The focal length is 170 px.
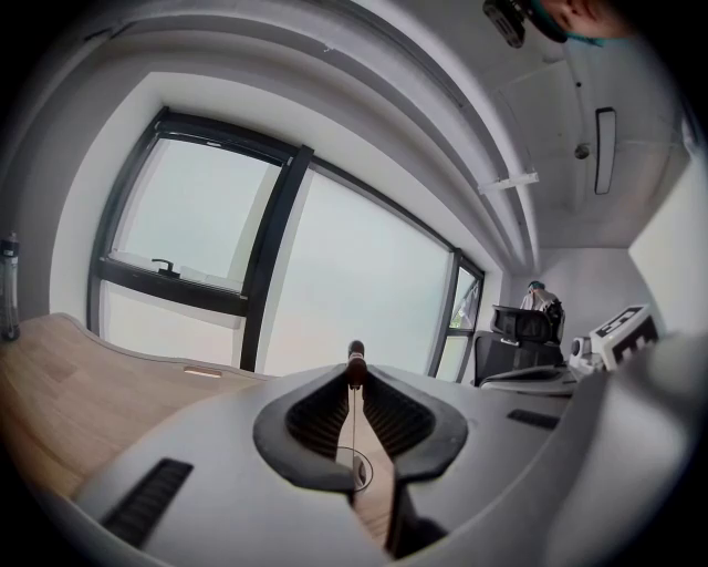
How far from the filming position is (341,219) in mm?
1014

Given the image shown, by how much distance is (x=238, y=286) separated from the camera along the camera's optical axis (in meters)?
0.72

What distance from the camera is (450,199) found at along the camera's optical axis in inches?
41.21

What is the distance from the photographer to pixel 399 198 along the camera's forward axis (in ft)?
3.59

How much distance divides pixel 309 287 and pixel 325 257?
0.662ft

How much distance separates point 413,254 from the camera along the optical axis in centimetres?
135.4

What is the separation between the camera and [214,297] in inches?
24.94

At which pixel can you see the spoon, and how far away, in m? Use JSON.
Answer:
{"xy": [354, 363], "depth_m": 0.097}

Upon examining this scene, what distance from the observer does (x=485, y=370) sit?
0.76 metres

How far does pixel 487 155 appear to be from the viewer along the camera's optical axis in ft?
2.32

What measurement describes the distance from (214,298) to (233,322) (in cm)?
15.3

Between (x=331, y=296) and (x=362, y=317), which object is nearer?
(x=331, y=296)

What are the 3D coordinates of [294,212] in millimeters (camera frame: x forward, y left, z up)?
(860, 329, 393)

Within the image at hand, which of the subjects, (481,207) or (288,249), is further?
(481,207)

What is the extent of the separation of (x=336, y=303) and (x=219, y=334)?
2.202 feet

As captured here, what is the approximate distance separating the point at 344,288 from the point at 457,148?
1.10m

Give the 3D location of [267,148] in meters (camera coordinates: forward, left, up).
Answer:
(0.689, 0.462, 0.712)

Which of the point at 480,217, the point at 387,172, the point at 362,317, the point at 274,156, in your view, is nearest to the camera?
the point at 274,156
